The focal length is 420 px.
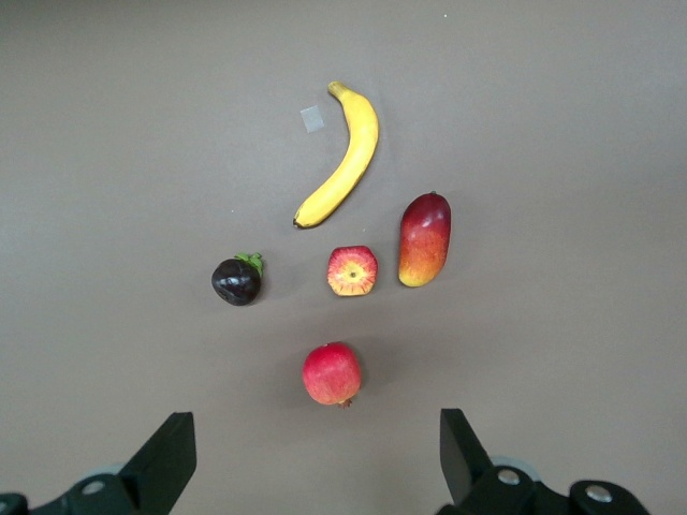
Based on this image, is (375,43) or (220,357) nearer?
(375,43)

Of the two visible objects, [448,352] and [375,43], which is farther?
[448,352]

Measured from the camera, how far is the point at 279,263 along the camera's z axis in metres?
0.568

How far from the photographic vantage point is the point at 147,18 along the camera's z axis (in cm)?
52.5

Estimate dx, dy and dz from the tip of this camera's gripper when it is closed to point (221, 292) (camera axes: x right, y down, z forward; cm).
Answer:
(-14.6, -2.4, 35.6)

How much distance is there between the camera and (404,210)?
0.562m

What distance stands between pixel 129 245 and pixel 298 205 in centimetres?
23.7

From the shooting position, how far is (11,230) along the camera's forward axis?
55.7cm

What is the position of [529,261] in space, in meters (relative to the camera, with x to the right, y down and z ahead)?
(0.252, -0.001, 0.571)

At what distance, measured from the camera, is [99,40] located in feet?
1.732

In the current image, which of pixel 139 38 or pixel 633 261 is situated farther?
pixel 633 261

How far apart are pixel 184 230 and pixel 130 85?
0.649 feet

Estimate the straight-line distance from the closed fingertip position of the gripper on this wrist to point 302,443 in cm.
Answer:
48.5

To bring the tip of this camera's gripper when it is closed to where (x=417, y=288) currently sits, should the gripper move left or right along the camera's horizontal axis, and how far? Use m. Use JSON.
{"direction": "right", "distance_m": 0.107}

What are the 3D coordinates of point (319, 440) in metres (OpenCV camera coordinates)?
(-0.040, 0.259, 0.602)

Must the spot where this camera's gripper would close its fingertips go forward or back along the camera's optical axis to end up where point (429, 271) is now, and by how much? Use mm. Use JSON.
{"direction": "forward", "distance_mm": 361}

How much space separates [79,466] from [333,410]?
1.247ft

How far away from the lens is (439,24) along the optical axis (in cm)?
53.2

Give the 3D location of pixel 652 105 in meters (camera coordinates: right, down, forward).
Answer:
(0.405, -0.208, 0.548)

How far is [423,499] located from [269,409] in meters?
0.267

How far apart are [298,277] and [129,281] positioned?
233mm

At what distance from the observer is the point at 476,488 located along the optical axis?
10.3cm

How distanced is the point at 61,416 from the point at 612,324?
2.614ft

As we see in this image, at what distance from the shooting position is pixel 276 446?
60.2cm

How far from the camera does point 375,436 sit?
1.975ft
